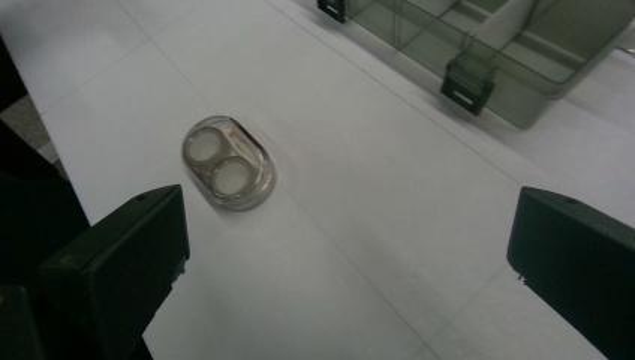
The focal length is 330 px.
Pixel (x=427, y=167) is 0.0 in above the table.
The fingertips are 2.6 in off the table.
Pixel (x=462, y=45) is 1.4 in above the table.
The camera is 6.7 in above the table.
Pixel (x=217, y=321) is 0.0 in above the table.
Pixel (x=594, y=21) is 0.8 in above the table.
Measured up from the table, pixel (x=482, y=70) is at 1.3 in.
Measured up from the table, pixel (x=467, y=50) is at 1.4 in.
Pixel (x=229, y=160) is 0.7 in above the table.
